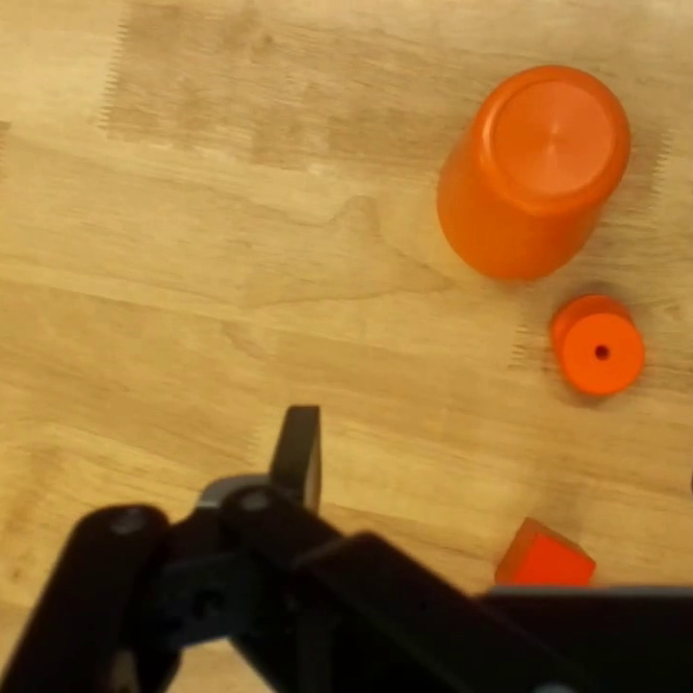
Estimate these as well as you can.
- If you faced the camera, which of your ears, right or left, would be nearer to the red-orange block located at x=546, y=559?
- Left
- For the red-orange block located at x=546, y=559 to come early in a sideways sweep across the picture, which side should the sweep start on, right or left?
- Right
